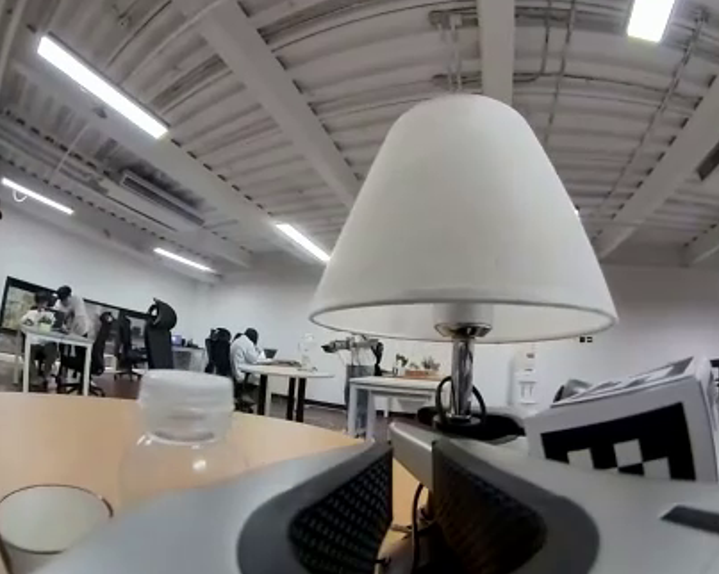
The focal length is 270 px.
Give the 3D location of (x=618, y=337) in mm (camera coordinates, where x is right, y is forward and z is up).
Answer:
(3688, 2764, -677)

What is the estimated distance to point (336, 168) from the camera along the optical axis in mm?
2645

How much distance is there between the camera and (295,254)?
4.82 meters

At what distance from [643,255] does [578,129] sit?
2.87m

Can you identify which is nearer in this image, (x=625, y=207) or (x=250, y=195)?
(x=625, y=207)

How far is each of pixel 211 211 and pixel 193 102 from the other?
209.5cm

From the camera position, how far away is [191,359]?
196.74 inches

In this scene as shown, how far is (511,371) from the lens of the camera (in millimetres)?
3253

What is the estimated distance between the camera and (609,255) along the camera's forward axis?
10.122ft

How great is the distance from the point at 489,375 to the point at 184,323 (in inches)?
223.08

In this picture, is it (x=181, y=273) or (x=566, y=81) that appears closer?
(x=566, y=81)

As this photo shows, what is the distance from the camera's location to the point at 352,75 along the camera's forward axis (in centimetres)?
181.1

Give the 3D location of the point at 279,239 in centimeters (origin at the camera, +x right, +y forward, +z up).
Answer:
(-128.9, 429.6, 76.2)

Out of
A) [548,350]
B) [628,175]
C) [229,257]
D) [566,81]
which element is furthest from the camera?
[229,257]

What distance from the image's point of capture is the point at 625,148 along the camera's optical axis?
166.1 centimetres

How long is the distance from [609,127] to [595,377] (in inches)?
126.29

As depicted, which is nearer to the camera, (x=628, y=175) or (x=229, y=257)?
(x=628, y=175)

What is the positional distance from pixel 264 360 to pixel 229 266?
3.01m

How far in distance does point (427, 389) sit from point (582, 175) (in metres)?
2.75

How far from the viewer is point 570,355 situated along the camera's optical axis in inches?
118.56

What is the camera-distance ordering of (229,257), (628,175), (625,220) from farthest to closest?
(229,257)
(625,220)
(628,175)

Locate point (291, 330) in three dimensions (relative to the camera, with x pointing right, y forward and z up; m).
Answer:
(-1.221, 4.762, -0.767)

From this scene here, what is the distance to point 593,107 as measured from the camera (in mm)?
1462
